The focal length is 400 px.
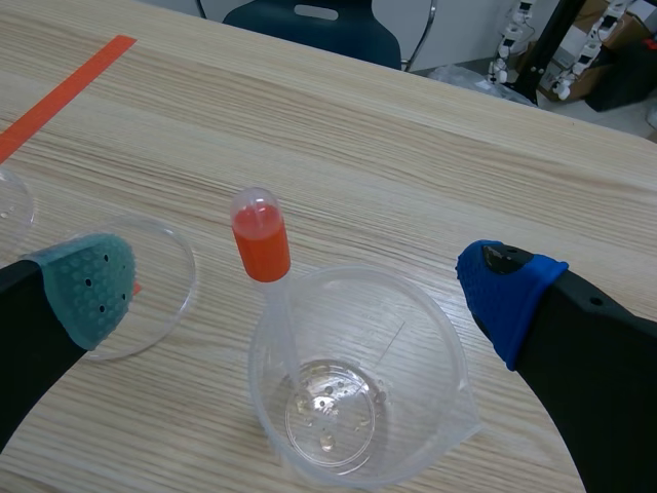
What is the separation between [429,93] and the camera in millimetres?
387

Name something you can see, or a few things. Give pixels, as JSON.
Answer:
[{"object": "clear beaker", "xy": [436, 354]}]

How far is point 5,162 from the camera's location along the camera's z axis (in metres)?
0.280

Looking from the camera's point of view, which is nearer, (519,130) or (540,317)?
(540,317)

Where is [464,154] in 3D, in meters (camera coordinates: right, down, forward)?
(0.111, -0.077, 0.345)

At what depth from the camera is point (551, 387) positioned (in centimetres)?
8.5

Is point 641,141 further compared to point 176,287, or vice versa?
point 641,141

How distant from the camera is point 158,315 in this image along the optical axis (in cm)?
23.3

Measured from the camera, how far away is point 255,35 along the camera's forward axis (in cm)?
40.4

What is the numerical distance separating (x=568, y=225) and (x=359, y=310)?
0.189 meters

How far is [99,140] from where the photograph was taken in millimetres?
302

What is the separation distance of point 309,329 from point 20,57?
34.8 cm

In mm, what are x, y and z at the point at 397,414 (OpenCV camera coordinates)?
(34, 93, 220)

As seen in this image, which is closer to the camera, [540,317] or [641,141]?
[540,317]

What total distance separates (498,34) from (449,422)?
1.672 m

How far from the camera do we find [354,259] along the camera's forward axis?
273 millimetres

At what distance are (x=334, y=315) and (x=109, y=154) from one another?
20.6 centimetres

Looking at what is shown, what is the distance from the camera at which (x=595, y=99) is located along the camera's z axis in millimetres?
1633
